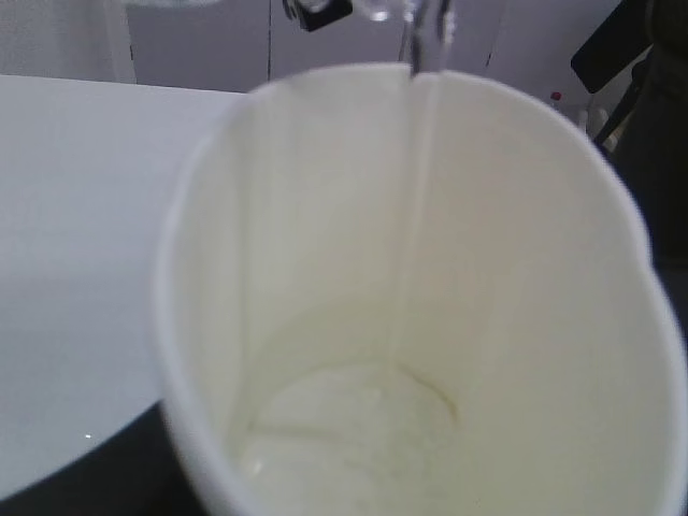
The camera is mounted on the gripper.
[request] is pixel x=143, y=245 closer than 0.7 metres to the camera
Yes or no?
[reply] yes
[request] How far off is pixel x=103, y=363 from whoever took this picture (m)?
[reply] I'd say 0.240 metres.
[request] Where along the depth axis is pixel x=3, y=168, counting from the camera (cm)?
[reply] 34.2 centimetres.
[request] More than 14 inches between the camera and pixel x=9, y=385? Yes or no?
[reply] no
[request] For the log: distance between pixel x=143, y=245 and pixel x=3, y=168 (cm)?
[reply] It's about 12.2 centimetres.
